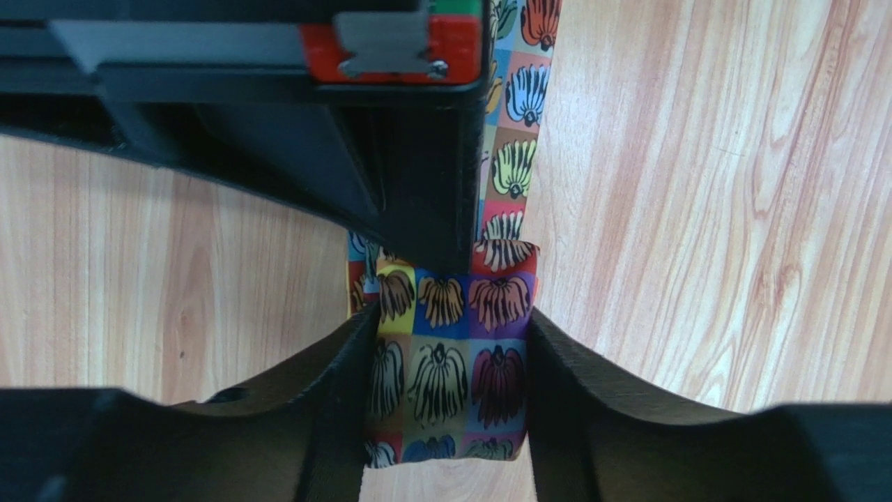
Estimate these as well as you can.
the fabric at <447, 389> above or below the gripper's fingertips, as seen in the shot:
below
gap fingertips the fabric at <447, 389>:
3.6 cm
